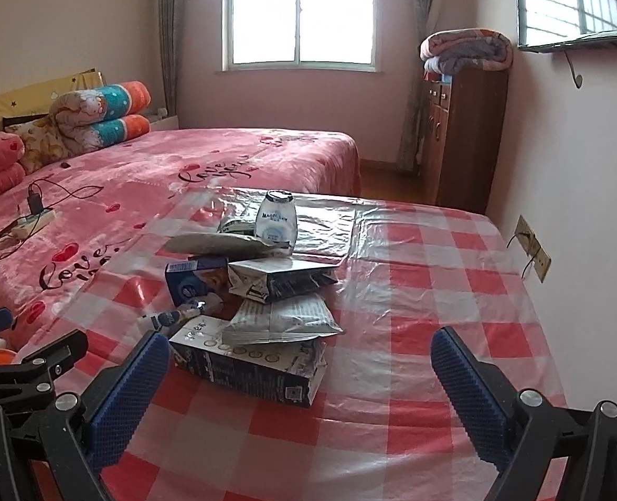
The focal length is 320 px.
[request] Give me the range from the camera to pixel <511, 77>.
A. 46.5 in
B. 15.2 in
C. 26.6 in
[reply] A. 46.5 in
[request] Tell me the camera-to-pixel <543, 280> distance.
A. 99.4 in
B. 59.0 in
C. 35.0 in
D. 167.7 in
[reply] C. 35.0 in
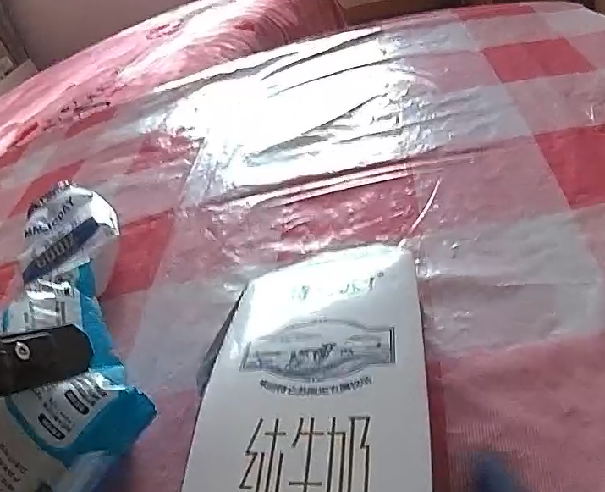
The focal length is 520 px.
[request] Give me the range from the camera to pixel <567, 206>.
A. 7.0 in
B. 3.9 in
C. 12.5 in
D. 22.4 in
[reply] A. 7.0 in
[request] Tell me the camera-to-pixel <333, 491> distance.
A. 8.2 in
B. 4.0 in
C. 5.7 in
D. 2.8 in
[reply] B. 4.0 in
